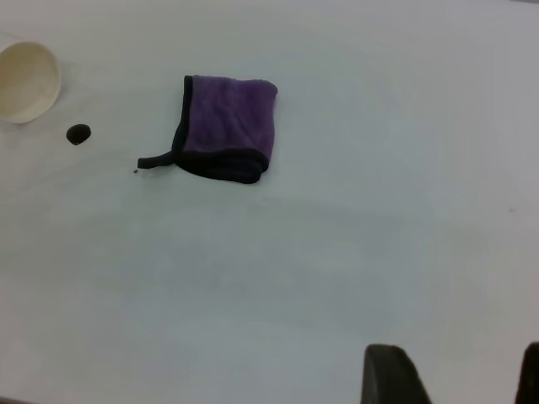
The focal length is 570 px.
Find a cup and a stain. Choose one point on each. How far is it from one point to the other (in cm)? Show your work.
Cup: at (11, 75), depth ~ 60.8 cm
Stain: at (78, 134), depth ~ 60.8 cm
Gap across the image ~ 9.4 cm
Depth gap = 60.8 - 60.8 = 0.0 cm
Straight-line distance = sqrt(gap across the image**2 + depth gap**2) = sqrt(9.4**2 + 0.0**2) = 9.4 cm
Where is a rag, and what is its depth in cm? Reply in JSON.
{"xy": [223, 125], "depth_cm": 58.2}
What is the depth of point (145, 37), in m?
0.68
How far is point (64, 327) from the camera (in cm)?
49.8
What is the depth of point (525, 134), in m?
0.58
